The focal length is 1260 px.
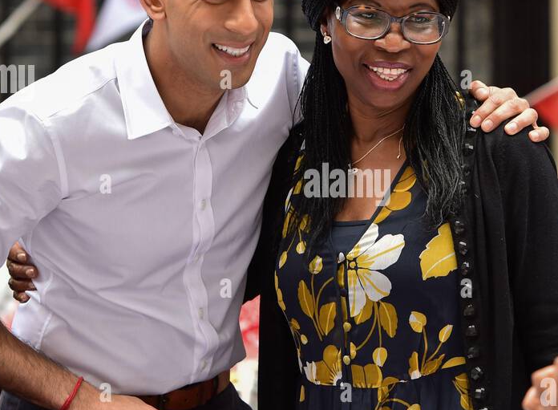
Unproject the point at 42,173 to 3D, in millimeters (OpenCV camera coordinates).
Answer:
(-464, -61, 2508)

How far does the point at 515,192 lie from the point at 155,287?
773 mm

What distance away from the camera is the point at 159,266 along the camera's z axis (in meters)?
2.65

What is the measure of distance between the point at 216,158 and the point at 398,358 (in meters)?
0.57

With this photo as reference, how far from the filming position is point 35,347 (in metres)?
2.72

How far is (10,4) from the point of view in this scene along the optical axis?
7.21 metres

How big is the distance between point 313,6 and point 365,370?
0.76 m

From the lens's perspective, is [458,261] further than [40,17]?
No

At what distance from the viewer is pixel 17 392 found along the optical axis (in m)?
2.56

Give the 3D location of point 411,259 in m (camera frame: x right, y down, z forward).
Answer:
(0.26, 0.11, 2.48)

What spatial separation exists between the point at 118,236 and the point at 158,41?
42 cm

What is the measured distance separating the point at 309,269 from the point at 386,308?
18cm

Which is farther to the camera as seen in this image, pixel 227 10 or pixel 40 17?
pixel 40 17

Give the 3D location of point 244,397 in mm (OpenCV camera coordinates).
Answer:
(-97, 547, 3587)

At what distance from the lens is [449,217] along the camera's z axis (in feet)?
8.20

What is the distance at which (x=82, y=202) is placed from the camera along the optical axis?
259 centimetres

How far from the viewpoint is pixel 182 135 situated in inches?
103

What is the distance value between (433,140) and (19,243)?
909 millimetres

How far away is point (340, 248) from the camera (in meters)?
2.54

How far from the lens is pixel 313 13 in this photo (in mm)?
2652
